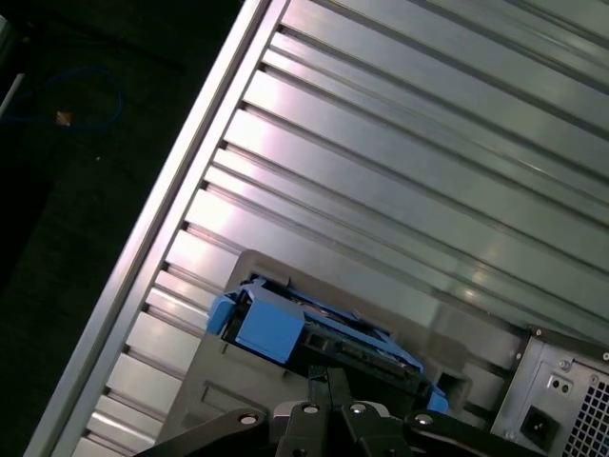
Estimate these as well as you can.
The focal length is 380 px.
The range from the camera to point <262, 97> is 338 millimeters.
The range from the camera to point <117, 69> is 1152 millimeters.
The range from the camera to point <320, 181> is 336 millimeters.
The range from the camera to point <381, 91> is 340 millimeters.
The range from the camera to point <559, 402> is 286 millimeters.
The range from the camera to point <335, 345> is 178 millimeters.
